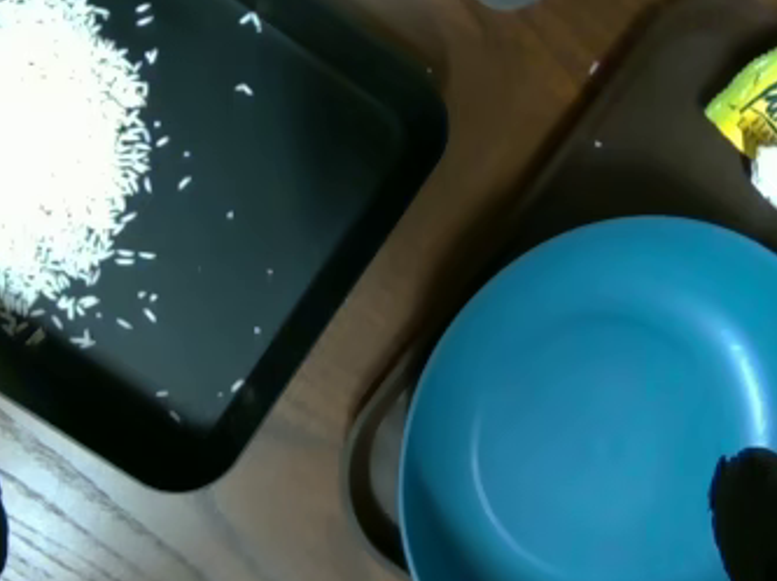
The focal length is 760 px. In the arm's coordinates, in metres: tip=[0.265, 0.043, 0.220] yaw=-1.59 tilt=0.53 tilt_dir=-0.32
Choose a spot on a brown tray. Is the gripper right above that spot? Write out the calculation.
Brown tray: at (640, 162)
Going straight down, the gripper lands at: (260, 329)
Gap right in the image: about 0.172 m
Gap up in the image: about 0.074 m
Image right, in the arm's axes = (cos(yaw), sin(yaw)) = (cos(-1.59), sin(-1.59)) = (-0.019, -1.000)
Image up, in the arm's axes = (-sin(yaw), cos(yaw)) = (1.000, -0.019)
Move = gap right * image right + gap up * image up = 0.172 * (-0.019, -1.000) + 0.074 * (1.000, -0.019) = (0.071, -0.173) m
Target = tip + move = (0.265, 0.043) + (0.071, -0.173) = (0.336, -0.130) m
Distance to move = sqrt(0.071^2 + (-0.173)^2) = 0.187 m
Lined up (within 0.02 m)? 0.187 >= 0.02, so no
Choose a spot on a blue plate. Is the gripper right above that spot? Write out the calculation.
Blue plate: at (645, 353)
Going straight down, the gripper lands at: (260, 329)
Gap right in the image: about 0.172 m
Gap up in the image: about -0.012 m
Image right, in the arm's axes = (cos(yaw), sin(yaw)) = (cos(-1.59), sin(-1.59)) = (-0.019, -1.000)
Image up, in the arm's axes = (-sin(yaw), cos(yaw)) = (1.000, -0.019)
Move = gap right * image right + gap up * image up = 0.172 * (-0.019, -1.000) + (-0.012) * (1.000, -0.019) = (-0.015, -0.172) m
Target = tip + move = (0.265, 0.043) + (-0.015, -0.172) = (0.250, -0.129) m
Distance to move = sqrt((-0.015)^2 + (-0.172)^2) = 0.173 m
Lined up (within 0.02 m)? 0.173 >= 0.02, so no
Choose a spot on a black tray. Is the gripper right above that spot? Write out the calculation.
Black tray: at (304, 157)
Going straight down, the gripper lands at: (260, 329)
Gap right in the image: about 0.019 m
Gap up in the image: about 0.072 m
Image right, in the arm's axes = (cos(yaw), sin(yaw)) = (cos(-1.59), sin(-1.59)) = (-0.019, -1.000)
Image up, in the arm's axes = (-sin(yaw), cos(yaw)) = (1.000, -0.019)
Move = gap right * image right + gap up * image up = 0.019 * (-0.019, -1.000) + 0.072 * (1.000, -0.019) = (0.072, -0.020) m
Target = tip + move = (0.265, 0.043) + (0.072, -0.020) = (0.337, 0.023) m
Distance to move = sqrt(0.072^2 + (-0.020)^2) = 0.075 m
Lined up (within 0.02 m)? 0.075 >= 0.02, so no
